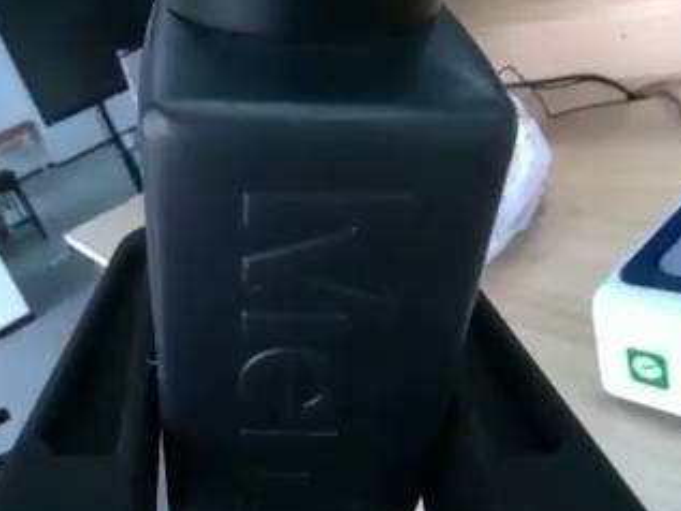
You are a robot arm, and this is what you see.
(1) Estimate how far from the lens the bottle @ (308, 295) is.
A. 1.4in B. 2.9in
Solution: B
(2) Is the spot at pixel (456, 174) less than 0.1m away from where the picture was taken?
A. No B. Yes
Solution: B
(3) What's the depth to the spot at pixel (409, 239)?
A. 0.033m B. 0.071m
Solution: B
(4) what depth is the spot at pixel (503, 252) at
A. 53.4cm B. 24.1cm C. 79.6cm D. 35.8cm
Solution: A
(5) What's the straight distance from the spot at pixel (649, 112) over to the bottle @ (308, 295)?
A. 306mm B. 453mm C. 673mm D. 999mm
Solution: C
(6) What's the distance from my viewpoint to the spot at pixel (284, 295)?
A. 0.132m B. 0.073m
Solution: B
